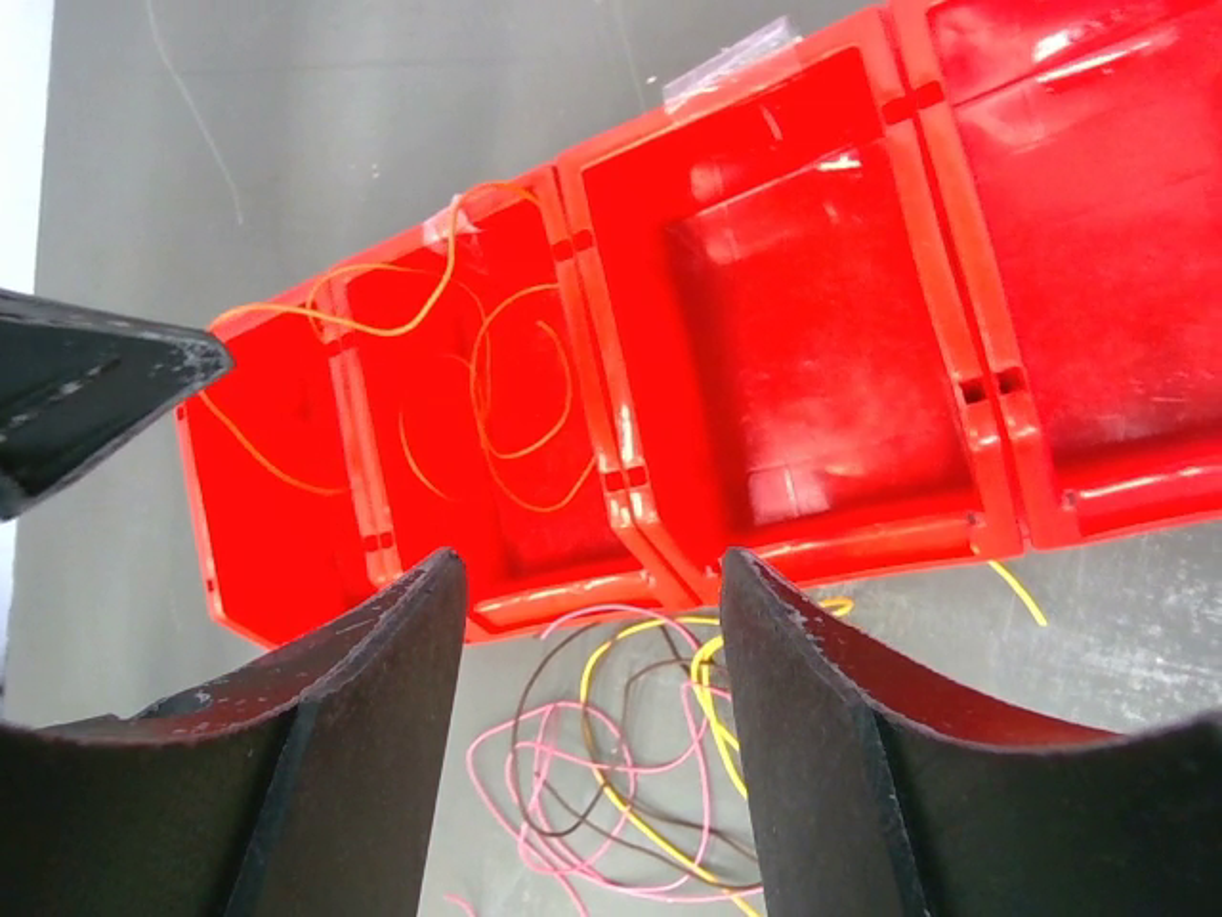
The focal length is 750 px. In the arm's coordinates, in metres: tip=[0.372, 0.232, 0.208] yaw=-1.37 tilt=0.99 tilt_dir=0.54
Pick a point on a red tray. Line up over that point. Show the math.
Red tray: pixel (1072, 128)
Where the gripper would land: (784, 529)
Error right in the picture: about 0.102 m
Error up in the picture: about 0.148 m
Picture right, in the arm's axes = (cos(yaw), sin(yaw)) = (cos(-1.37), sin(-1.37)) = (0.199, -0.980)
Picture up, in the arm's axes = (-sin(yaw), cos(yaw)) = (0.980, 0.199)
Move = error right * picture right + error up * picture up = 0.102 * (0.199, -0.980) + 0.148 * (0.980, 0.199) = (0.165, -0.071) m
Goal = tip + move = (0.372, 0.232) + (0.165, -0.071) = (0.537, 0.161) m
Distance to move = sqrt(0.165^2 + (-0.071)^2) = 0.180 m
Lined up to begin with (within 0.02 m)? 0.180 >= 0.02, so no
